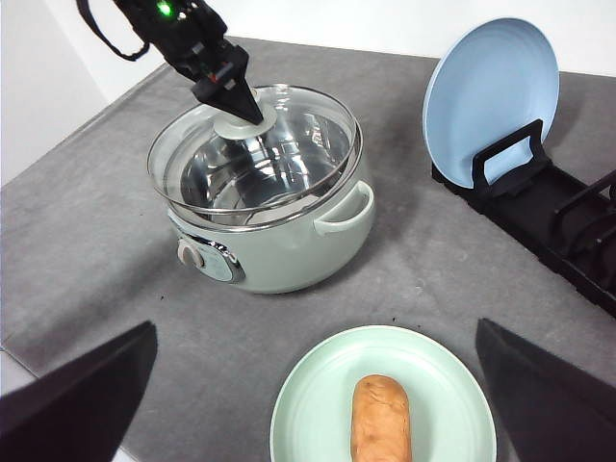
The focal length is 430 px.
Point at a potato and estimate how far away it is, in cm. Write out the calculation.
Position in the image: (379, 421)
Edge pixels: (351, 418), (409, 418)
Size in the image = 409 − 351 = 58 px
Physical size ≈ 4.9 cm
Depth = focal length × physical size ÷ size in the image = 430 × 4.9 ÷ 58 = 36.3 cm
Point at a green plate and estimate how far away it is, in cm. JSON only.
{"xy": [308, 405], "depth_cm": 43.2}
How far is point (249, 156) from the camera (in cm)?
60.2
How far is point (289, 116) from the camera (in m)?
0.571
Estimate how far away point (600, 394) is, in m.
0.076
